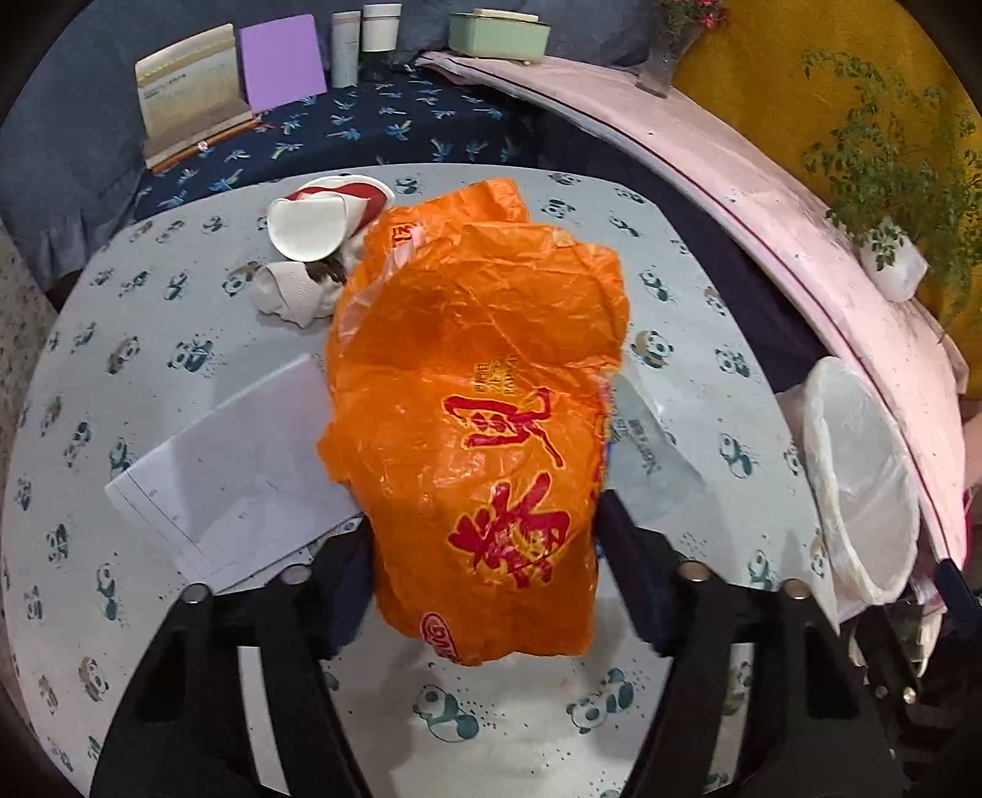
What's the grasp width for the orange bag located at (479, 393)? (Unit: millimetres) about 83 mm
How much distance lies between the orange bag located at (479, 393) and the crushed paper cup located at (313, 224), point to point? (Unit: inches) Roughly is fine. about 6 in
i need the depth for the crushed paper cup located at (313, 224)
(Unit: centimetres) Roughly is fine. about 17 cm
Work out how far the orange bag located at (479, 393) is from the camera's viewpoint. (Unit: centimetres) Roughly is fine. about 11 cm
